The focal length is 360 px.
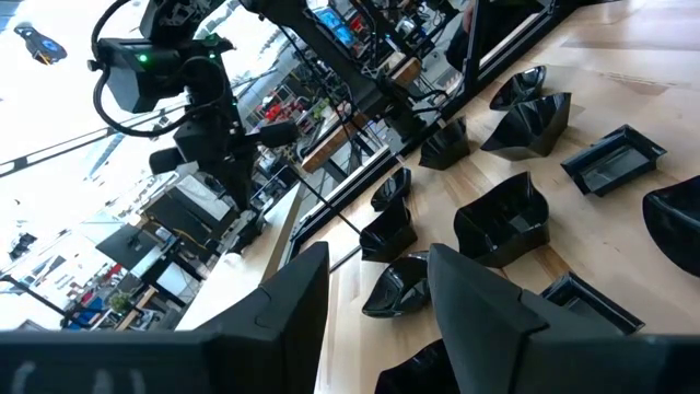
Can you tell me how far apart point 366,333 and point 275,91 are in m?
4.022

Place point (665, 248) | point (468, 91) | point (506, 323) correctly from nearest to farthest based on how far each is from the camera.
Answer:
point (506, 323) → point (665, 248) → point (468, 91)

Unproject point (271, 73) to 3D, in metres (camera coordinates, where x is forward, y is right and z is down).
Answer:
(4.035, -0.922, -1.446)

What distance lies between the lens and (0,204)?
11.893 feet

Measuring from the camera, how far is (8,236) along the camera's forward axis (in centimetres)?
359.4

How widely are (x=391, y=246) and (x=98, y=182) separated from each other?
4757 millimetres

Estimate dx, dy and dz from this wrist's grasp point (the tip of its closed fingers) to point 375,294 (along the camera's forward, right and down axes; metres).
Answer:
(0.310, 0.017, 0.093)

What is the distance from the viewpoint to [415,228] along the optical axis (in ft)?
1.674

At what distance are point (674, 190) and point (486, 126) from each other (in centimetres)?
38.2

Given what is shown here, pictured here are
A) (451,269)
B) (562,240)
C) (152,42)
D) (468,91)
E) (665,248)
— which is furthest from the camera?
(468,91)

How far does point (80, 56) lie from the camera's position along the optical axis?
3889mm

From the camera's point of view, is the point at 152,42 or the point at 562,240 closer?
the point at 562,240

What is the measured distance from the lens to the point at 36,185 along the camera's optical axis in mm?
3825

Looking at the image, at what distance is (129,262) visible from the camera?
351.3 centimetres

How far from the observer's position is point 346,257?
60.9 cm

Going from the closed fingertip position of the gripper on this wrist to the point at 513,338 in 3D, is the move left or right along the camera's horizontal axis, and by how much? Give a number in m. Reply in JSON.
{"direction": "right", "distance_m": 0.018}

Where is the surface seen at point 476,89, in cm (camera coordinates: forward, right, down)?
(82.4, 28.9, -26.0)

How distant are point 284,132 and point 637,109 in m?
0.398

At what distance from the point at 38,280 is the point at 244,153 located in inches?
173.37

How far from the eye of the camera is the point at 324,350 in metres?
0.456

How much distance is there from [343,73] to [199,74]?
0.323 meters

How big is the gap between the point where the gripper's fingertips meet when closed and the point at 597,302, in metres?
0.212

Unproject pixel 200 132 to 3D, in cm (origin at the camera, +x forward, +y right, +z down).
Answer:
(39.7, -17.1, -7.6)

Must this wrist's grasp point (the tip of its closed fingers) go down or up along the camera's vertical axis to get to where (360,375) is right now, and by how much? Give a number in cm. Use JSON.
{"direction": "down", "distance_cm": 16.5}

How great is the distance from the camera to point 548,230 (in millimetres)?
320

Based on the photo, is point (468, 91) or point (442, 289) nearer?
point (442, 289)

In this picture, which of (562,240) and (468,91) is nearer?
(562,240)
